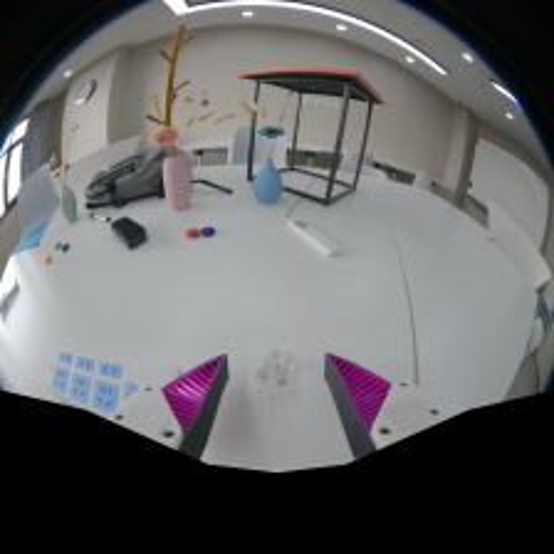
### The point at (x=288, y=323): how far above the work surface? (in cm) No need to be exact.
0 cm

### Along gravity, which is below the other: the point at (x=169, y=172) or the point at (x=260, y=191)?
the point at (x=260, y=191)

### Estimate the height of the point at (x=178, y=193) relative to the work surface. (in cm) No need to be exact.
5 cm

